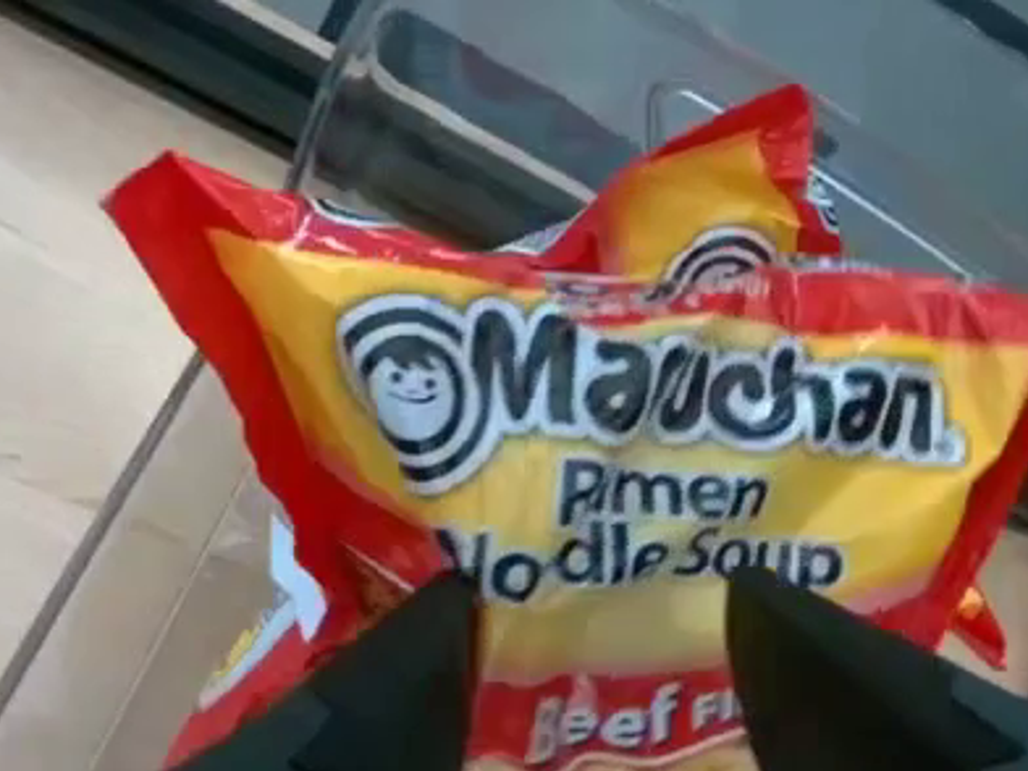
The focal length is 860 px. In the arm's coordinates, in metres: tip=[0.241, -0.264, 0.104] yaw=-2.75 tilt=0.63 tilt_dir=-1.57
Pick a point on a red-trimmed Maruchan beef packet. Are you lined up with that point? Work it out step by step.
Red-trimmed Maruchan beef packet: at (601, 473)
Going straight down, the gripper lands at: (602, 618)
Offset right in the picture ~ -0.003 m
Offset up in the picture ~ 0.017 m
Picture right, in the arm's axes = (cos(yaw), sin(yaw)) = (cos(-2.75), sin(-2.75)) = (-0.924, -0.382)
Picture up, in the arm's axes = (-sin(yaw), cos(yaw)) = (0.382, -0.924)
Move = offset right * picture right + offset up * picture up = -0.003 * (-0.924, -0.382) + 0.017 * (0.382, -0.924) = (0.009, -0.015) m
New position = tip + move = (0.241, -0.264) + (0.009, -0.015) = (0.250, -0.279) m
Distance to move = sqrt(0.009**2 + (-0.015)**2) = 0.017 m
Lined up (within 0.02 m)? 0.017 < 0.02, so yes
